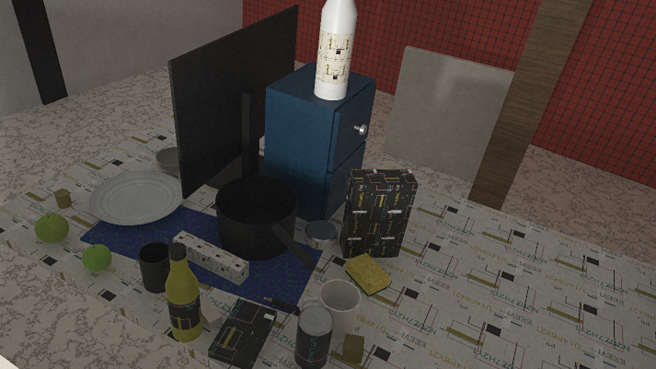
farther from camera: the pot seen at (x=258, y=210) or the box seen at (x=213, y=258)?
pot
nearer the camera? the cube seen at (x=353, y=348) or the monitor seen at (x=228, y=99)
cube
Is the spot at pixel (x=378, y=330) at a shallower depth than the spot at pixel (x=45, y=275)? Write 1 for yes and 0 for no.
1
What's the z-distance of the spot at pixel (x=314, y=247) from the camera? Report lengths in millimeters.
1130
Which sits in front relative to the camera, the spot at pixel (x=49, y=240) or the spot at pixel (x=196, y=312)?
spot at pixel (x=196, y=312)
